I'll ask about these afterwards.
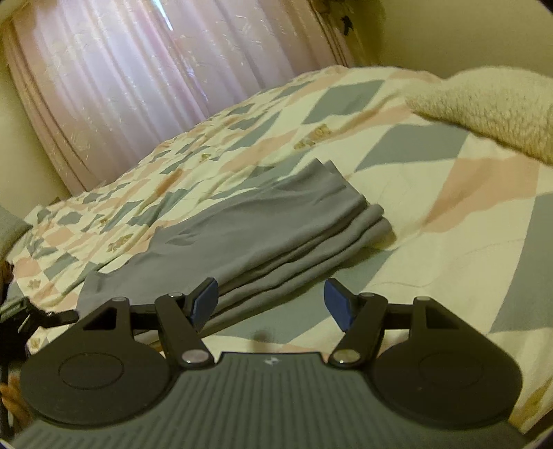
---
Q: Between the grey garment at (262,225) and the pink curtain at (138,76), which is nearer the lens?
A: the grey garment
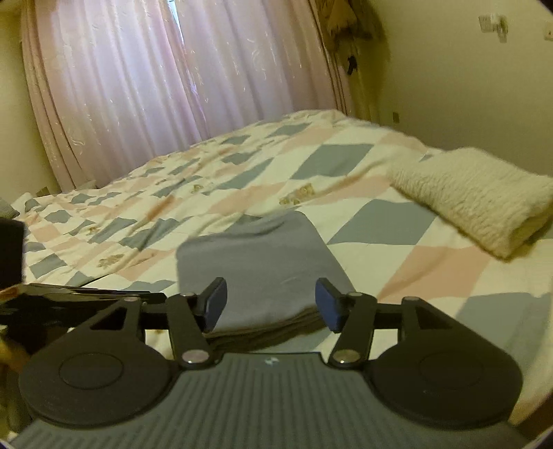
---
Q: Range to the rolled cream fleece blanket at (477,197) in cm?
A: 26.7 cm
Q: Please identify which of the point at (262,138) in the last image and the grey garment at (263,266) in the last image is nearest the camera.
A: the grey garment at (263,266) in the last image
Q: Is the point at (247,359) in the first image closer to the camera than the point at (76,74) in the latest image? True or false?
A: true
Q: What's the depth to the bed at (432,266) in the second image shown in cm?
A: 29.1 cm
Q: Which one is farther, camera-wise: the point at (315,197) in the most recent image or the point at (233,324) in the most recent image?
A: the point at (315,197) in the most recent image
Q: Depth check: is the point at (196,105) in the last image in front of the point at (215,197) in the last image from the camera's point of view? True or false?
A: false
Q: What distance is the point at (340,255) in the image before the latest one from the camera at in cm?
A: 21.2 cm
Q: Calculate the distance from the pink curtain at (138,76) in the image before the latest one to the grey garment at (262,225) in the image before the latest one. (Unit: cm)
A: 190.7 cm
